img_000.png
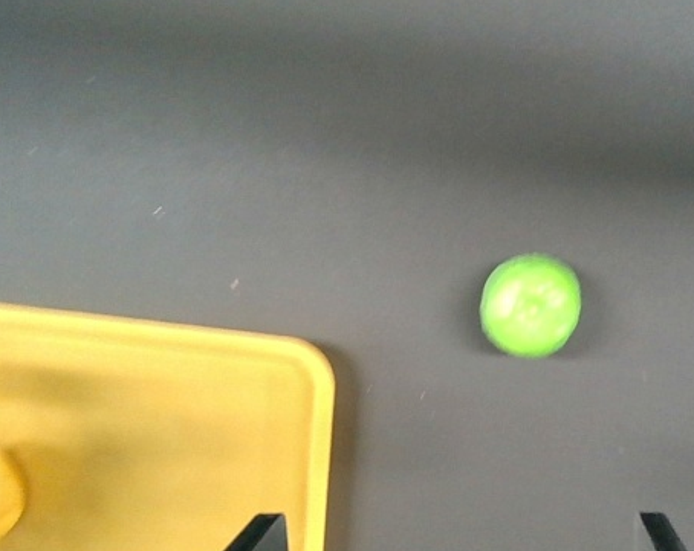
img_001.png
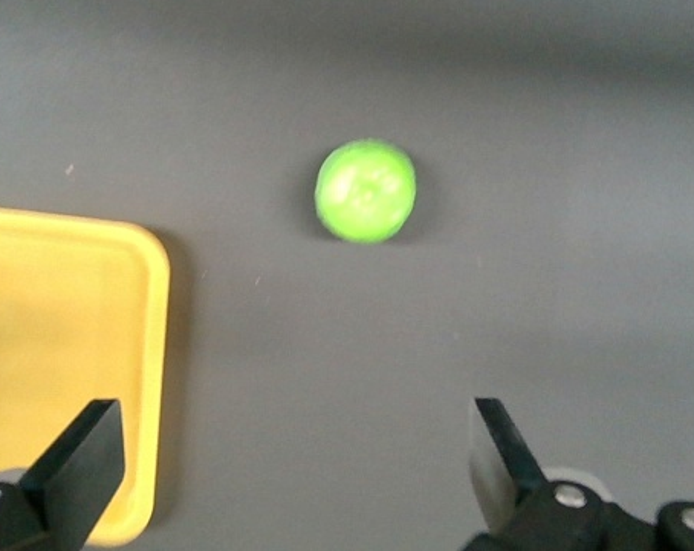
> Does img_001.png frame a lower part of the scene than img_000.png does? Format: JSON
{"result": "yes"}
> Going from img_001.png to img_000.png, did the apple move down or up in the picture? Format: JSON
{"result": "down"}
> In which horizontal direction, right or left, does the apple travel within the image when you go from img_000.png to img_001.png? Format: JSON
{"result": "left"}
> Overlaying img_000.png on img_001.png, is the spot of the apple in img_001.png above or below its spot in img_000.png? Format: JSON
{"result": "above"}
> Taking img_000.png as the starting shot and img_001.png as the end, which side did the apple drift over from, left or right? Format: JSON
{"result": "right"}
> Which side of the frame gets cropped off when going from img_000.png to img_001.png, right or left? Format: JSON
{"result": "left"}
